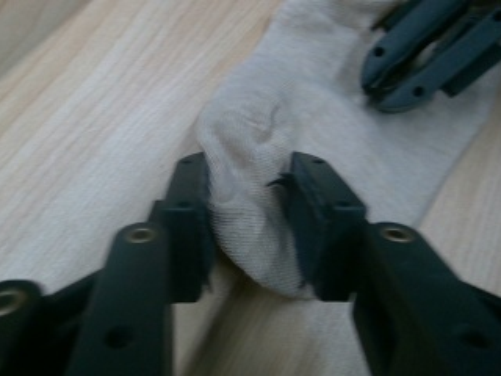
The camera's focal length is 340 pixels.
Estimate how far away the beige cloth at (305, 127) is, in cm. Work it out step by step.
True size ~ 7.7 cm
Edges: (230, 74), (423, 211)
Size in the image = sqrt((423 - 230)**2 + (211 - 74)**2) = 237 px
Depth = focal length * true size / size in the image = 340 * 7.7 / 237 = 11.0 cm
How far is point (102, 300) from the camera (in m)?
0.05
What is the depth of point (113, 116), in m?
0.12
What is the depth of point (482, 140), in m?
0.13
